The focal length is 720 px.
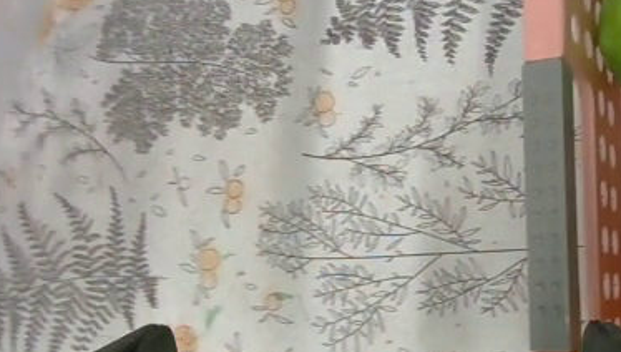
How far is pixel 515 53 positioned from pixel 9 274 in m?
0.311

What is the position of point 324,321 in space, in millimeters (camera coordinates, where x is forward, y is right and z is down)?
(315, 7, 65)

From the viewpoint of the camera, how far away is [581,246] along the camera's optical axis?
19.3cm

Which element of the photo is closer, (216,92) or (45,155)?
(216,92)

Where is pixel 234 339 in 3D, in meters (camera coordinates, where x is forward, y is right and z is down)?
(0.339, -0.035, 0.078)

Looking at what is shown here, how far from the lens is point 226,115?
14.19 inches

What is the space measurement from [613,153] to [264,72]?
0.568 feet

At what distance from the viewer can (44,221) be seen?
419 mm

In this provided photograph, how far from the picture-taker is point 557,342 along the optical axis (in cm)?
18.0

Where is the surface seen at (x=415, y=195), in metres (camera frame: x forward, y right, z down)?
(0.301, 0.045, 0.008)

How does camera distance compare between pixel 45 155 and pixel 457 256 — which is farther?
pixel 45 155

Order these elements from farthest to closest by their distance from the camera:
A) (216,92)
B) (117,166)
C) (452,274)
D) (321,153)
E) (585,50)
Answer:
(117,166) > (216,92) > (321,153) > (452,274) > (585,50)

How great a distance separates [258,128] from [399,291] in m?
0.107

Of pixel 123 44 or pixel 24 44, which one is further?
pixel 24 44

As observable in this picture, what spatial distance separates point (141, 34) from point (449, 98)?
7.14 inches

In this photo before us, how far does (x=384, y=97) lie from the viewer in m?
0.316

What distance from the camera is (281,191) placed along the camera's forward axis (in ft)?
1.106

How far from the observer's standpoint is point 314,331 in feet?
1.039

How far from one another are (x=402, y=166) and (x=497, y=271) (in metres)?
0.061

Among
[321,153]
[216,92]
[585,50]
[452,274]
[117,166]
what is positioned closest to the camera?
[585,50]

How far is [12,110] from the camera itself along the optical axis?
0.447 meters

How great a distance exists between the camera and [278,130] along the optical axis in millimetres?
343

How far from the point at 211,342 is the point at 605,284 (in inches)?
7.73
